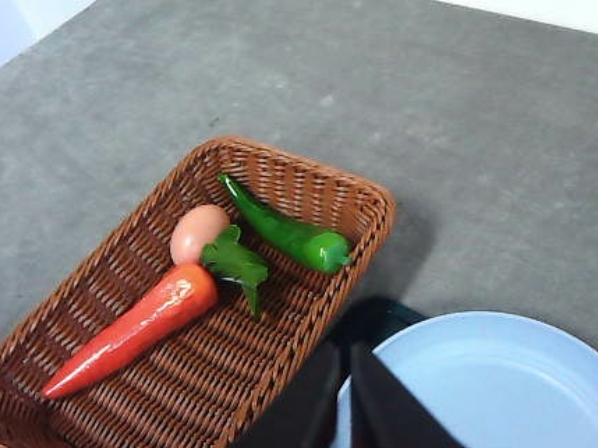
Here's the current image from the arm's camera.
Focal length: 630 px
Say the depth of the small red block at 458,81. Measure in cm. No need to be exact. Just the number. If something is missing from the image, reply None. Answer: None
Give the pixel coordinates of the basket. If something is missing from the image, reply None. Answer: 67,437
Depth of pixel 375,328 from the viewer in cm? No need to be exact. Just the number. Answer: 46
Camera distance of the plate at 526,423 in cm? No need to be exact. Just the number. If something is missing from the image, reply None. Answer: 39
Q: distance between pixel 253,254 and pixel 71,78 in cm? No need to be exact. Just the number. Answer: 43
